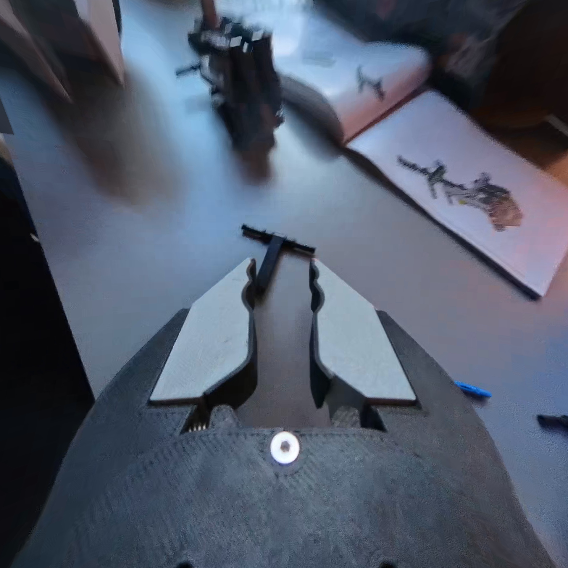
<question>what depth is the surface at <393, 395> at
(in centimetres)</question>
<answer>about 6 centimetres</answer>
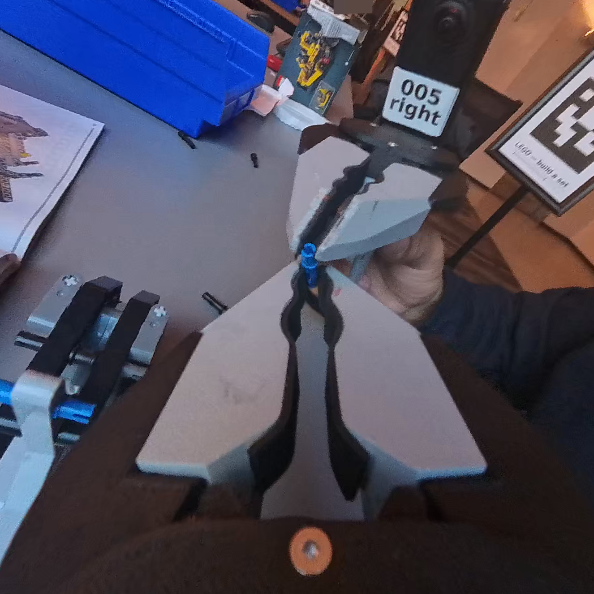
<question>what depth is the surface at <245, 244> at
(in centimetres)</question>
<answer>about 31 centimetres</answer>
